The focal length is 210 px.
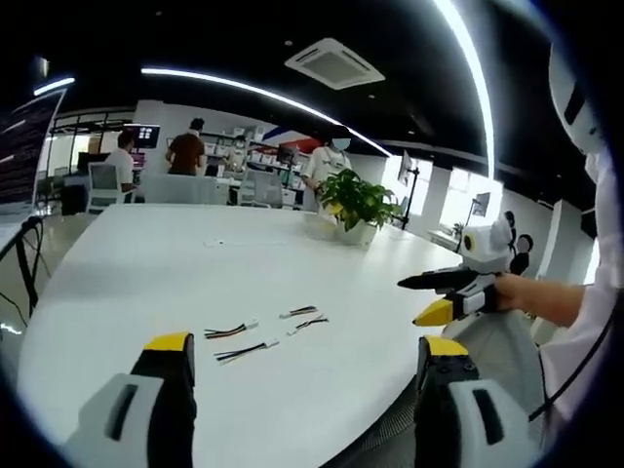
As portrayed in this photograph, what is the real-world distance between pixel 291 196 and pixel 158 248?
3.057m

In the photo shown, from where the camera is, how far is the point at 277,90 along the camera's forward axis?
11.101 feet

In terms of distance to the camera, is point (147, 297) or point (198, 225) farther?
point (198, 225)

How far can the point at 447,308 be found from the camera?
195mm

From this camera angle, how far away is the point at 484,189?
3855 millimetres

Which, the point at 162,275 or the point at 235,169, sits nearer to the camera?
the point at 162,275

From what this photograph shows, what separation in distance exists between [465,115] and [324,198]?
3544 millimetres

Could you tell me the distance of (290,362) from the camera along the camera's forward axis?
0.251m

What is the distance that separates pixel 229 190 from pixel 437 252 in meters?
2.915

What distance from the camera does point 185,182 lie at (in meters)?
0.991

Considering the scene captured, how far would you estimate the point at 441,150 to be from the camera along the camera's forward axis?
4130 millimetres

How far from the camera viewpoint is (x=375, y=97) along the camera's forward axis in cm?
295.3

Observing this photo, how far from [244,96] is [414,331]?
5.360 metres

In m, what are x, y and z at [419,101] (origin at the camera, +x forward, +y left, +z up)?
(2.582, -1.883, 2.412)

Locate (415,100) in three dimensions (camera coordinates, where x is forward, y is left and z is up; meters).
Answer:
(2.601, -1.816, 2.429)

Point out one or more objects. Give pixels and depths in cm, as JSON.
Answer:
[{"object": "white bench", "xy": [146, 263], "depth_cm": 36.2}]

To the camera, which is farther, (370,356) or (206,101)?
(206,101)

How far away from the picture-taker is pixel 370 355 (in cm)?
29.2
